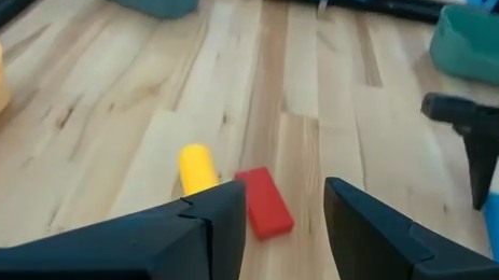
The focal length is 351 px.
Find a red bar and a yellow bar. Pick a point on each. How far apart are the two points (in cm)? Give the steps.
Red bar: pixel (264, 203), depth ≈ 28.8 cm
Yellow bar: pixel (196, 167), depth ≈ 28.9 cm
Gap in the image plane ≈ 6.3 cm
Depth gap = 28.9 - 28.8 = 0.1 cm
Straight-line distance = sqrt(gap in the image plane^2 + depth gap^2) = sqrt(6.3^2 + 0.1^2) = 6.3 cm
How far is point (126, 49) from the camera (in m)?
0.438
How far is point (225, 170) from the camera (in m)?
0.324
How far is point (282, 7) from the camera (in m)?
0.574
